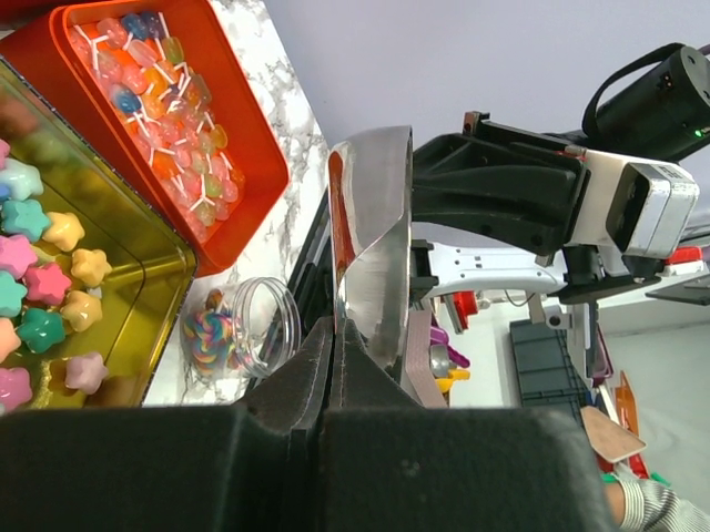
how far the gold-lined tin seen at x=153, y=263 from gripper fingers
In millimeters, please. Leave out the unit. 207
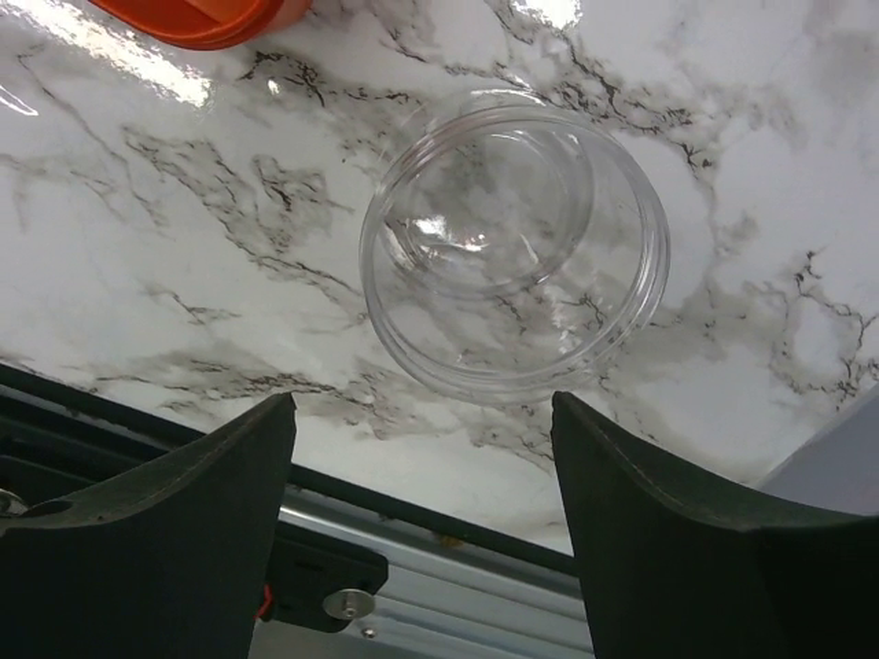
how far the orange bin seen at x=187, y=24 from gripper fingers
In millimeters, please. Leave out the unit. 103
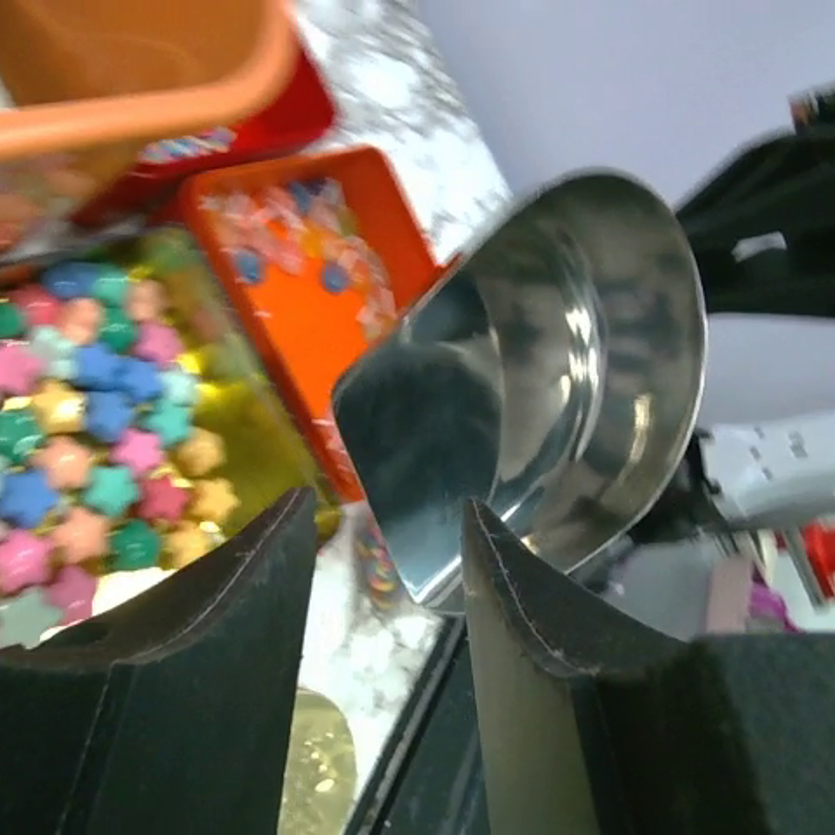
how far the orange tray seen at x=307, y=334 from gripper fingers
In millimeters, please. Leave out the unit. 302
